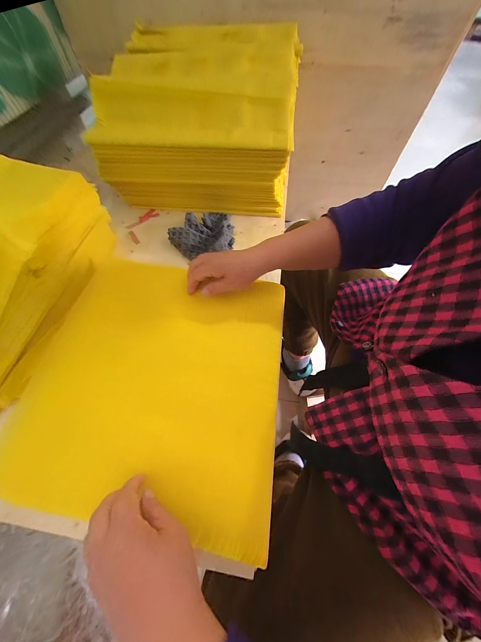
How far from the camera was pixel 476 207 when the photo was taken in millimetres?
173

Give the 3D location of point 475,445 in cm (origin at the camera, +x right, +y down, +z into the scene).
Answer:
(13.9, 7.4, 12.7)

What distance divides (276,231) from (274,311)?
234 millimetres

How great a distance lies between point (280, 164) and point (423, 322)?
0.364 metres

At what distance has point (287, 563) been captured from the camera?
0.245m

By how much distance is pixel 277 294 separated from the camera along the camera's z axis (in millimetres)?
370

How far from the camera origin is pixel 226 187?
44.2cm

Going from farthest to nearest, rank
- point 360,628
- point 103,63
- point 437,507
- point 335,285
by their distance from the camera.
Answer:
point 103,63
point 335,285
point 360,628
point 437,507

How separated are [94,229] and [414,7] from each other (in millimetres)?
876

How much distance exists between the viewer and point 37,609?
1.654ft

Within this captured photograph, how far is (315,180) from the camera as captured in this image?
80.0cm

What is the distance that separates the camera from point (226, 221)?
0.465 meters

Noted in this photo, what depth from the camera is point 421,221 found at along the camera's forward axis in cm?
27.6

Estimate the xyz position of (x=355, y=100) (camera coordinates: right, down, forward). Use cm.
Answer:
(33.5, -64.0, 62.5)

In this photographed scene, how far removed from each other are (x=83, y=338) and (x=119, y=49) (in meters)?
0.799

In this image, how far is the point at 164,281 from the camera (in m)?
0.379

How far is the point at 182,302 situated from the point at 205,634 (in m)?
0.337

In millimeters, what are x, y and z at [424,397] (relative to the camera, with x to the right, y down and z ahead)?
(128, 53, 150)

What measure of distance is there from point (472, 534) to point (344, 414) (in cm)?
12.6

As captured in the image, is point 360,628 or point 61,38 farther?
point 61,38

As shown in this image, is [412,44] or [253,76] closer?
[253,76]

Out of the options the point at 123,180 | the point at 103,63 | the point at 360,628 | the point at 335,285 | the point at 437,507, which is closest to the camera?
the point at 437,507
